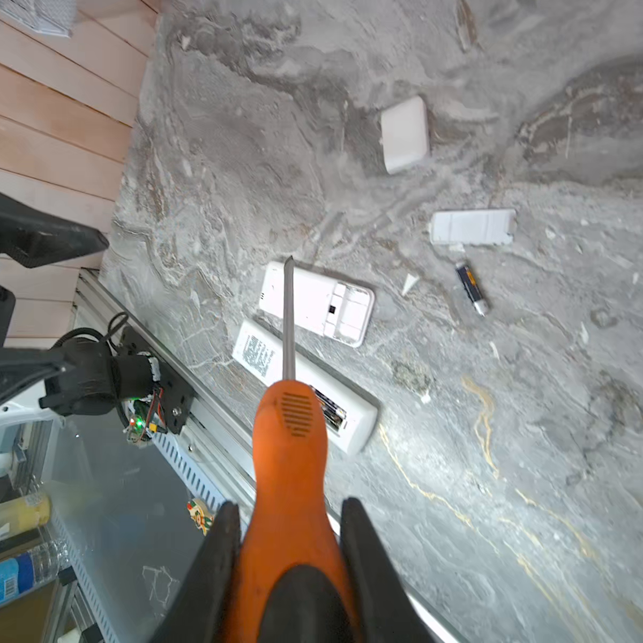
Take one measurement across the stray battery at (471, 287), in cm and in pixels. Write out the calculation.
True span ≈ 4.3 cm
Edge pixels: (459, 263), (485, 315)
Apparent span = √((485 − 459)² + (315 − 263)²) = 58 px
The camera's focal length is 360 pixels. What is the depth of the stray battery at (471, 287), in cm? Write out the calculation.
Distance = focal length × true span / apparent span = 360 × 4.3 / 58 = 26.7 cm
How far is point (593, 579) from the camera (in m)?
0.238
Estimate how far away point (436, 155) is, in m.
0.306
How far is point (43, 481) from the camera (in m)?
0.816
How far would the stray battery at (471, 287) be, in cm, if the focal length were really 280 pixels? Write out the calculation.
Distance = focal length × true span / apparent span = 280 × 4.3 / 58 = 20.8 cm
